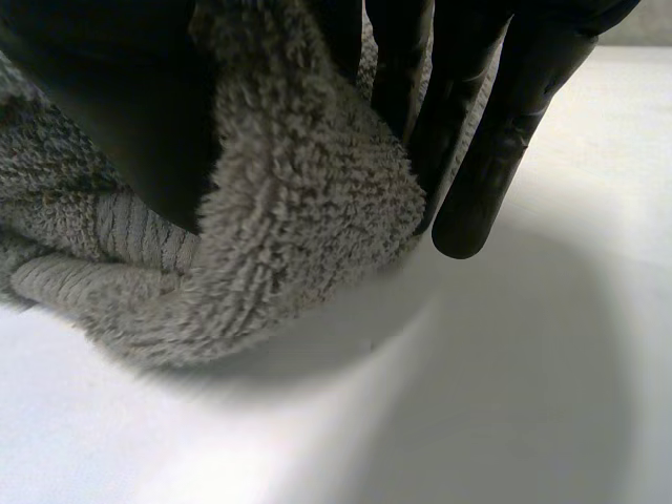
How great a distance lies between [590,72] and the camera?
0.367m

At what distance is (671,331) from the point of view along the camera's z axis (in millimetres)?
119

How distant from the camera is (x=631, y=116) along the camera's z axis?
24.9 centimetres

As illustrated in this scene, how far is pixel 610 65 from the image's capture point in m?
0.395

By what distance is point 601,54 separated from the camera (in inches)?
18.11
